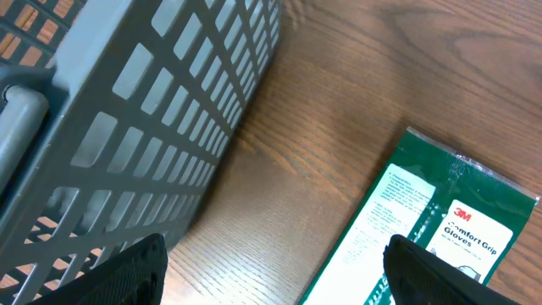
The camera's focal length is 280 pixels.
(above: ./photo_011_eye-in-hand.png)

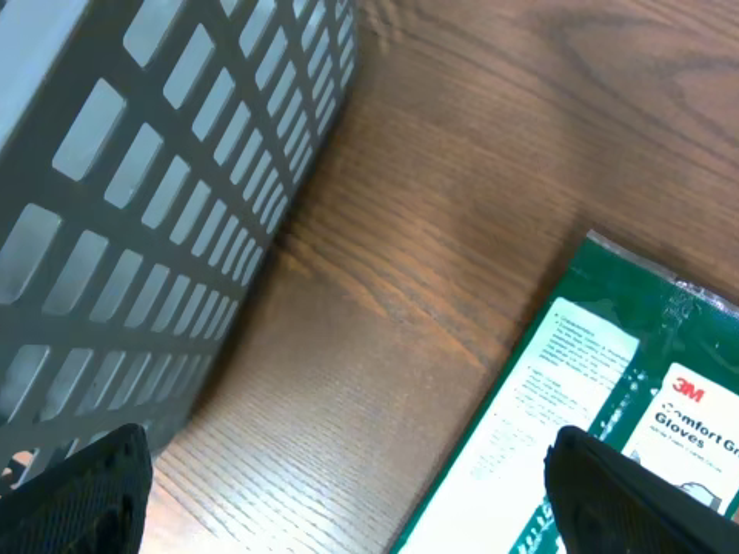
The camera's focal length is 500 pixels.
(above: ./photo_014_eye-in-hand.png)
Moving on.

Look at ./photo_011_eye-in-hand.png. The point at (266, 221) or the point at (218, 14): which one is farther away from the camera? The point at (266, 221).
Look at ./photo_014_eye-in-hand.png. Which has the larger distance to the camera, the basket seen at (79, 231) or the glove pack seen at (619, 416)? The glove pack.
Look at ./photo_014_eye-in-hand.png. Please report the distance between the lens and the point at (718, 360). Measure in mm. 284 millimetres.
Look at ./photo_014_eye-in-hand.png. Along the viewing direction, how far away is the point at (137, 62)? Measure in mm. 133 millimetres.
